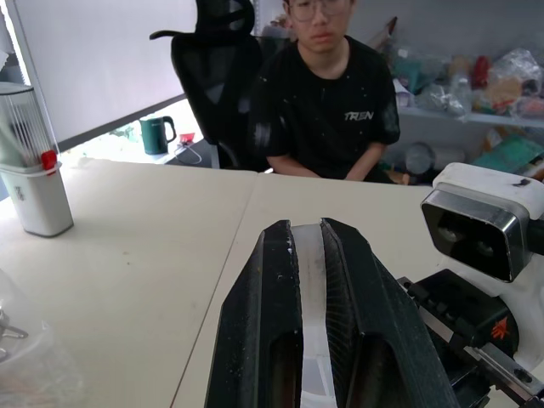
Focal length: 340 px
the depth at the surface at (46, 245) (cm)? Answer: It's about 44.5 cm away.
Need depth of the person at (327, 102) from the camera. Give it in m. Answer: 0.882 m, roughly.
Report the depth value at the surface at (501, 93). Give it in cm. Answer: Close to 134.5 cm.
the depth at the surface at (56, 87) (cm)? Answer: Close to 92.9 cm.
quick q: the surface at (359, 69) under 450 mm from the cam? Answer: No.
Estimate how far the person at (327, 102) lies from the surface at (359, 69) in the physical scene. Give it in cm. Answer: That's roughly 12.1 cm.
